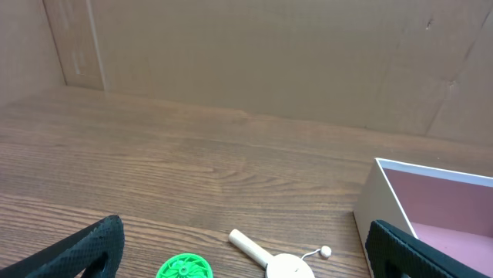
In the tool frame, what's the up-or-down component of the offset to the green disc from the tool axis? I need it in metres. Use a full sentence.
In gripper coordinates, the vertical delta from the gripper's pointing axis to the green disc is 0.138 meters down.
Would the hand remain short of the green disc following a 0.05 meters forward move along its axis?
Yes.
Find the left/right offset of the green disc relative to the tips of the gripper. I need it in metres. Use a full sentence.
The TCP must translate sideways to align with the green disc, by 0.056 meters left.
